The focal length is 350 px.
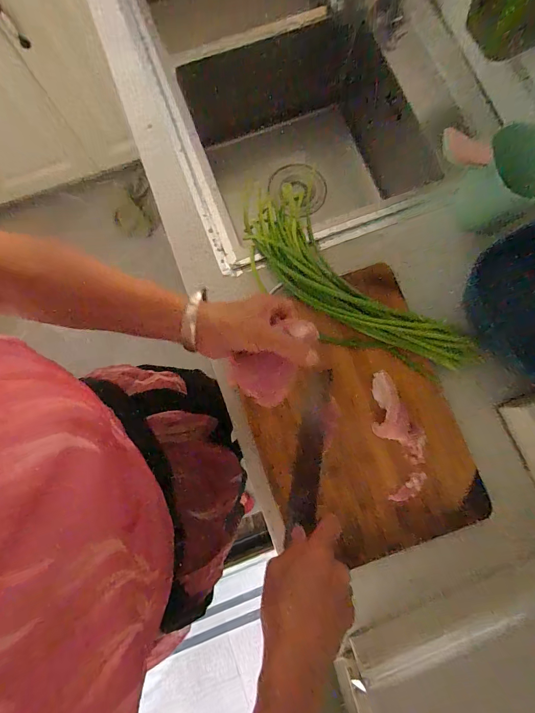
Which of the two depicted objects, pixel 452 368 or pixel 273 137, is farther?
pixel 273 137

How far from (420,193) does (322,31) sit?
0.34 meters

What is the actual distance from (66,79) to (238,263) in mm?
962

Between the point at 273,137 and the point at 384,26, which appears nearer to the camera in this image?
the point at 384,26

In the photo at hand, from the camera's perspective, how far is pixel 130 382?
37.2 centimetres

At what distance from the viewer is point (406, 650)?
0.37 metres

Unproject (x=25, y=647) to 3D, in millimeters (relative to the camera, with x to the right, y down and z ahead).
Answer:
(-91, 109, 131)

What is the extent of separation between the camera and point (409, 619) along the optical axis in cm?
38.8

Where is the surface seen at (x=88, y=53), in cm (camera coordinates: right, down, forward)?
(-47.8, -81.0, 92.3)

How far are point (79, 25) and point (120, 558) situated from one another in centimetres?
122.4

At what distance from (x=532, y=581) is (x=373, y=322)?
0.32 m

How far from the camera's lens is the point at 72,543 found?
161mm

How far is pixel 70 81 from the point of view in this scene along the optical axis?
970 millimetres

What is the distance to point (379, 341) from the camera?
17.05 inches

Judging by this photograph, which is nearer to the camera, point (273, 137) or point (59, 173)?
point (273, 137)

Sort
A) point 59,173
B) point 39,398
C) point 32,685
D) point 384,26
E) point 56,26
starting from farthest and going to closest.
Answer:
point 59,173, point 56,26, point 384,26, point 39,398, point 32,685

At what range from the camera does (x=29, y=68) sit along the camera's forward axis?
3.000 feet

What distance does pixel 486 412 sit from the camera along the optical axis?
0.44 m

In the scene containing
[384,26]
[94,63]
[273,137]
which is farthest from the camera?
[94,63]

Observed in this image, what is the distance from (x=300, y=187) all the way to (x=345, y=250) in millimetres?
284

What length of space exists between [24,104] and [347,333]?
1.19 meters

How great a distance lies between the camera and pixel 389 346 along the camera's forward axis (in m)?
0.43

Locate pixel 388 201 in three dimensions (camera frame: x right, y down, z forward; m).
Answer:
(0.170, -0.219, 0.489)
